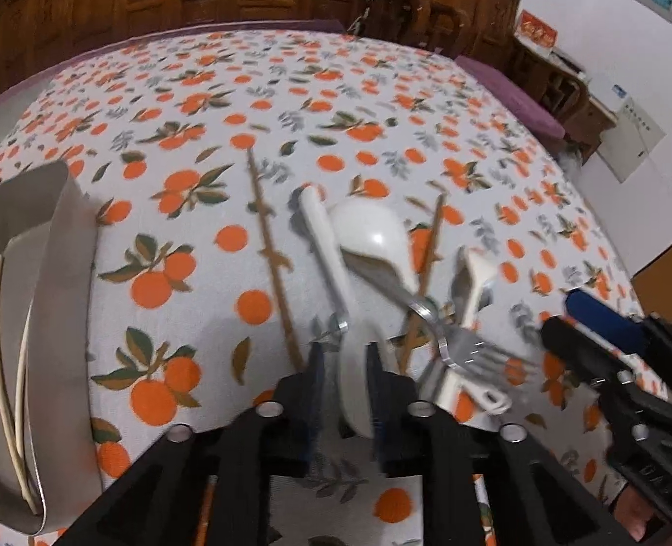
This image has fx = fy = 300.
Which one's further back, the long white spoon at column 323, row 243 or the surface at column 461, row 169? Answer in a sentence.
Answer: Out of the long white spoon at column 323, row 243 and the surface at column 461, row 169, the one further from the camera is the surface at column 461, row 169.
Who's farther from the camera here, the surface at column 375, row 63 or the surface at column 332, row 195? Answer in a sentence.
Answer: Checking the surface at column 375, row 63 against the surface at column 332, row 195, the farther from the camera turns out to be the surface at column 375, row 63.
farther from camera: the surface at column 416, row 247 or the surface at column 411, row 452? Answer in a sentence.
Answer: Comparing the surface at column 416, row 247 with the surface at column 411, row 452, the object at greater depth is the surface at column 416, row 247.
